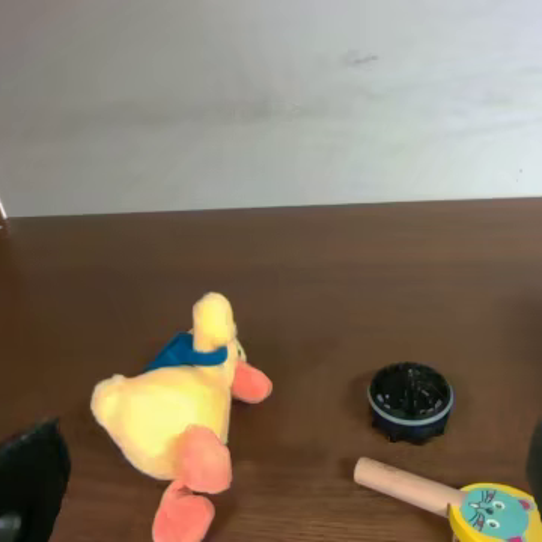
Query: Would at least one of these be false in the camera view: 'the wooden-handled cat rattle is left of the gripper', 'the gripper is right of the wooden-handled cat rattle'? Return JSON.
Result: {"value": "yes"}
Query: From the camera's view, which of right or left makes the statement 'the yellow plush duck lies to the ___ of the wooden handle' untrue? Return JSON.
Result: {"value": "right"}
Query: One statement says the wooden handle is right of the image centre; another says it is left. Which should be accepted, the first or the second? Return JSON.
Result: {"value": "the first"}
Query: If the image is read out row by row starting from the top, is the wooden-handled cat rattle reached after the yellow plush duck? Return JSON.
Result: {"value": "yes"}
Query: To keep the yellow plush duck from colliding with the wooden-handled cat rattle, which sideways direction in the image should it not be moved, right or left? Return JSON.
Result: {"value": "right"}
